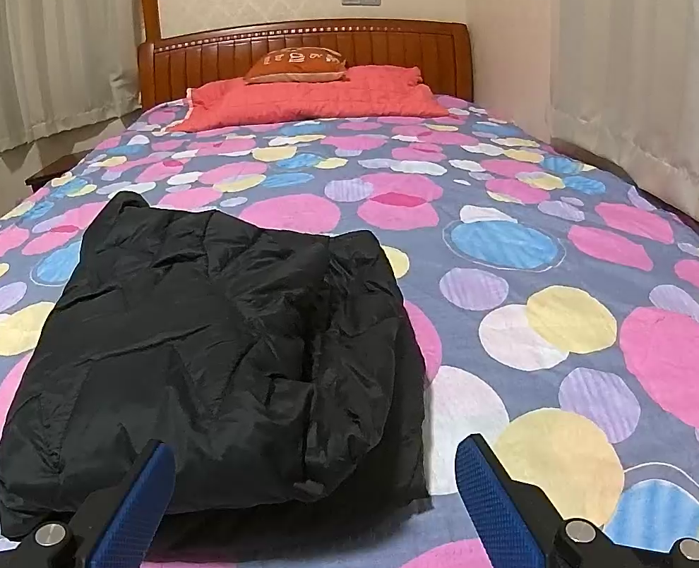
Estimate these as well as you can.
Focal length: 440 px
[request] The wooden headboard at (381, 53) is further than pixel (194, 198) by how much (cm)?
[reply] 96.1 cm.
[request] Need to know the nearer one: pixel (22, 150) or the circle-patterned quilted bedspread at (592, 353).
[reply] The circle-patterned quilted bedspread at (592, 353).
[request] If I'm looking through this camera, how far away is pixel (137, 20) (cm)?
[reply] 150.7 cm.
